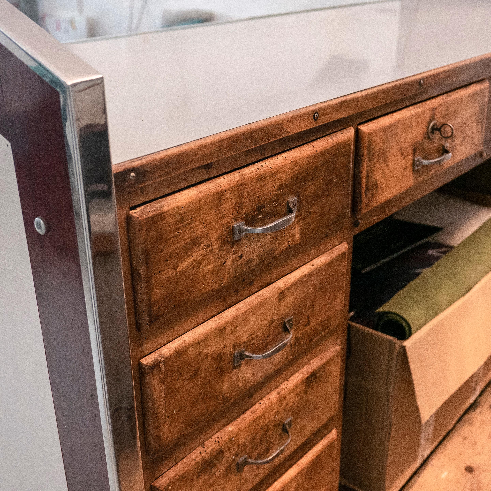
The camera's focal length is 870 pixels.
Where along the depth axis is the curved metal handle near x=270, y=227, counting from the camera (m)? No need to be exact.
1.2
